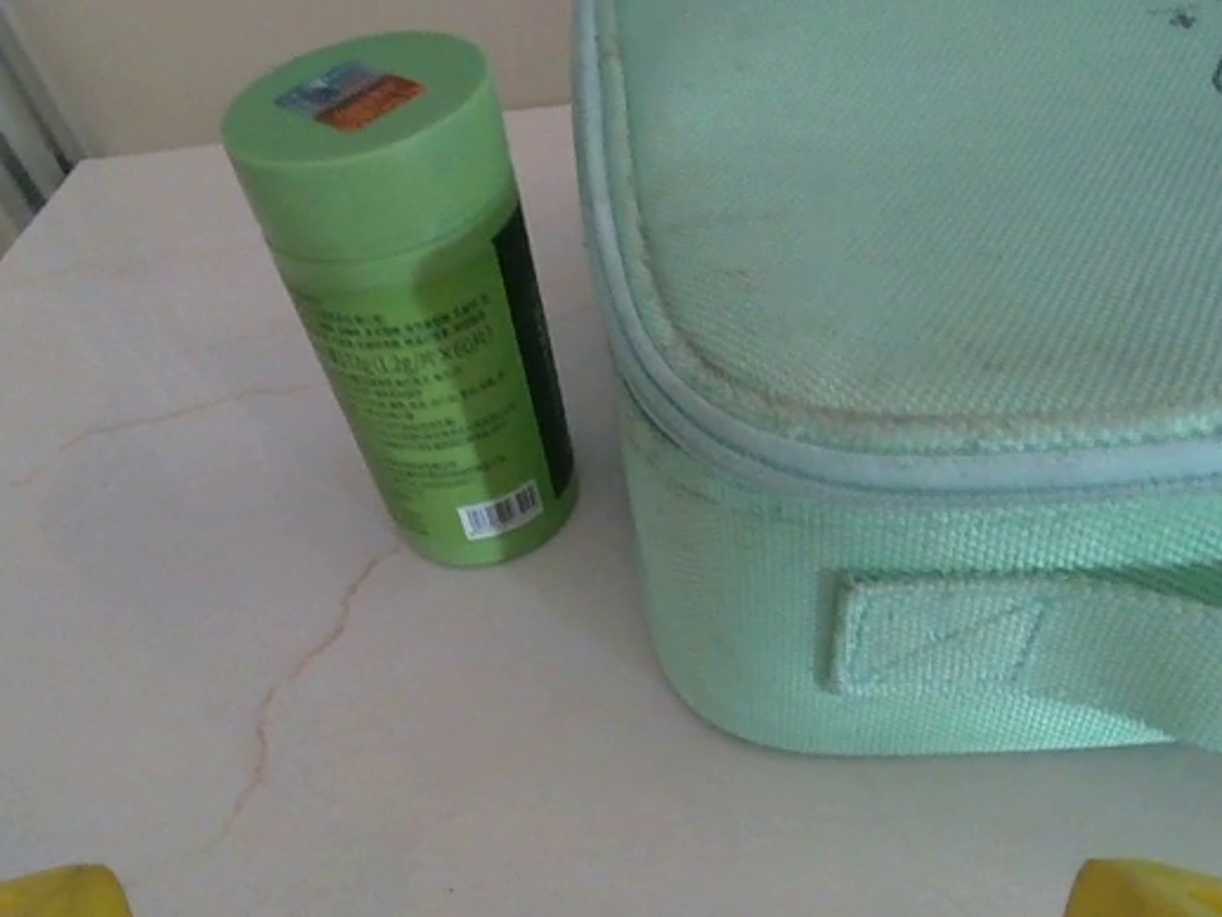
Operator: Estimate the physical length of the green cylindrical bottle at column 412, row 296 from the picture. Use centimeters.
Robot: approx. 11.3 cm
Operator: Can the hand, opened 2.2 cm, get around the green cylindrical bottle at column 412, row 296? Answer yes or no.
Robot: no
